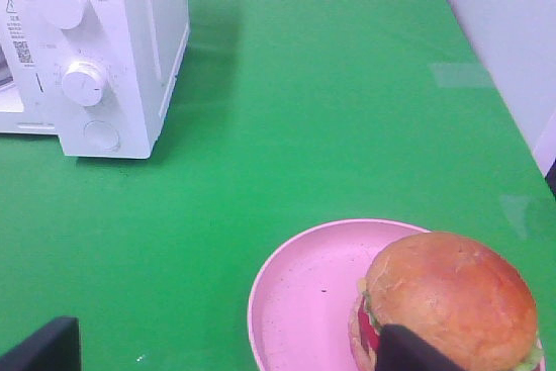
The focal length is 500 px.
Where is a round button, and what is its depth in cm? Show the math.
Pixel: (101, 133)
Edge pixels: (85, 126), (119, 143)
Size in pixels = sqrt((119 - 85)**2 + (143 - 126)**2) = 38 px
Physical size ~ 3.6 cm
Depth = focal length * physical size / size in pixels = 500 * 3.6 / 38 = 47.4 cm
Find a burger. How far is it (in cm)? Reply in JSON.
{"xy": [440, 285], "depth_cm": 30.2}
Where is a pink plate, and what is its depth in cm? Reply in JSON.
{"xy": [303, 293], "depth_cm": 41.7}
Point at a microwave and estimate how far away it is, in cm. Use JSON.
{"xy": [81, 71], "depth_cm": 44.1}
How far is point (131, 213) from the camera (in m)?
0.49
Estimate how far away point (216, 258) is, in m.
0.45
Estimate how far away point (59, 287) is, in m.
0.43
